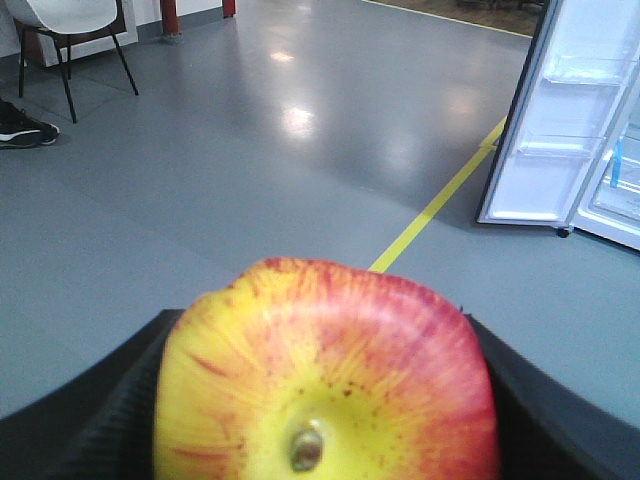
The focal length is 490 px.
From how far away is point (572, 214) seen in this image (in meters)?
1.988

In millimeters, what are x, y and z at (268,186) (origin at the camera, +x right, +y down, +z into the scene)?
(-223, -171, 2222)

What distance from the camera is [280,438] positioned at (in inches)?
3.35

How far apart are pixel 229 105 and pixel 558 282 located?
1.987m

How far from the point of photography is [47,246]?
1.807 meters

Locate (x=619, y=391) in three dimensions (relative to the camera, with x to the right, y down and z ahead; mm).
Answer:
(879, 488, 1448)

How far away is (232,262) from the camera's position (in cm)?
179.9

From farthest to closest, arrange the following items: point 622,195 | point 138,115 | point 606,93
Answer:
point 138,115
point 622,195
point 606,93

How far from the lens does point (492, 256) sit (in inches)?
75.45

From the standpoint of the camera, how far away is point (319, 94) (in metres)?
3.121

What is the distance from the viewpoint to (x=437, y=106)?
10.120 feet

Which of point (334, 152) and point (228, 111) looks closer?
point (334, 152)

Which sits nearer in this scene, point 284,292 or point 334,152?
point 284,292

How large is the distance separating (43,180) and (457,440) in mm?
2396

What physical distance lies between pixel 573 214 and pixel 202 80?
228.6 cm

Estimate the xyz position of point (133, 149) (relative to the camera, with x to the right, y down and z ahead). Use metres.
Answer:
(-0.896, -0.365, 2.414)

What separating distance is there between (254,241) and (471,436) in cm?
183.5

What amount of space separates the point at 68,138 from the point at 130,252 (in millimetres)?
993

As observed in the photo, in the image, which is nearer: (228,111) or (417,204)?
(417,204)

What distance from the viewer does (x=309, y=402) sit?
0.285 feet

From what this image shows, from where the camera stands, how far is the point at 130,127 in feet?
8.501

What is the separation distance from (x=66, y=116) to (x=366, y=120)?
1624 millimetres

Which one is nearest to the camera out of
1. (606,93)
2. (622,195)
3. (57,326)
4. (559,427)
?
(559,427)
